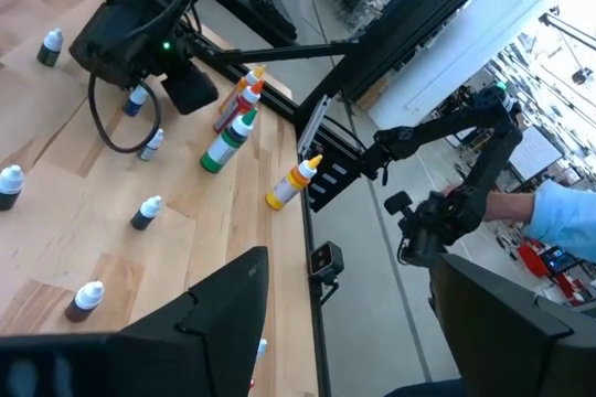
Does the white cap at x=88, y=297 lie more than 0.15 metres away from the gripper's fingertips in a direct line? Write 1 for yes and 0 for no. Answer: 1
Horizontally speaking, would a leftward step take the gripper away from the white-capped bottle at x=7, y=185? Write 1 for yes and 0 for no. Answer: 0
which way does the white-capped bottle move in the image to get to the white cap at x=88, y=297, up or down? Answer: down
